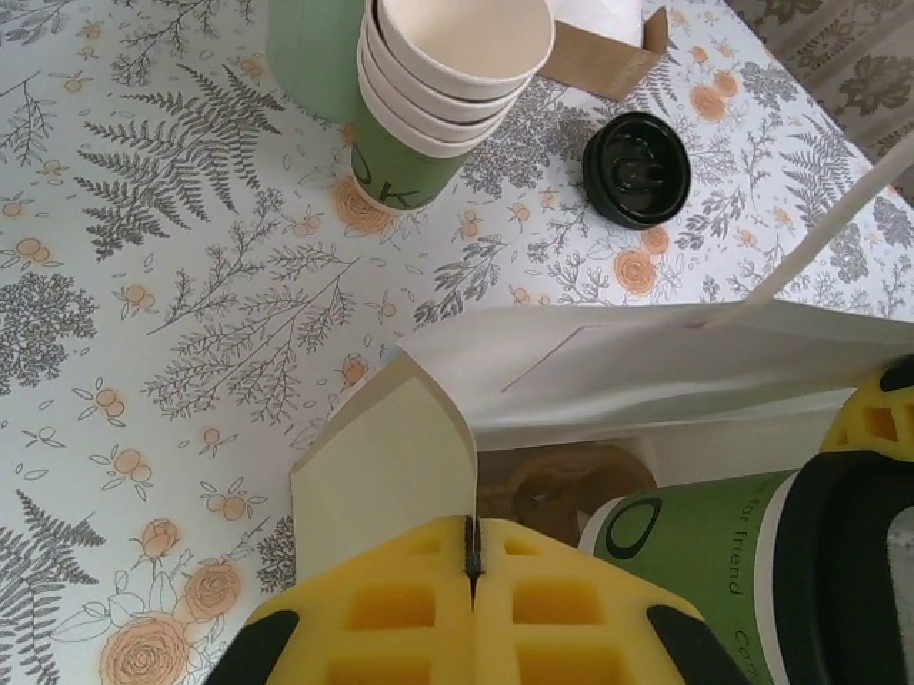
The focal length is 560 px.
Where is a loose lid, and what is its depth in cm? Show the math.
Position in the image: (636, 169)
Endpoints: (636, 112), (636, 229)
Size in the image = 229 - 112 = 117 px
Real size: about 9.4 cm
Distance from the camera = focal length * real size / size in the image = 560 * 9.4 / 117 = 45.0 cm
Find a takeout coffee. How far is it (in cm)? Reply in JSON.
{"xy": [693, 550], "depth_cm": 16.9}
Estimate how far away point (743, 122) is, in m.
0.546
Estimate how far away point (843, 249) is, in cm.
54.8
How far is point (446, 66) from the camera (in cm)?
24.3
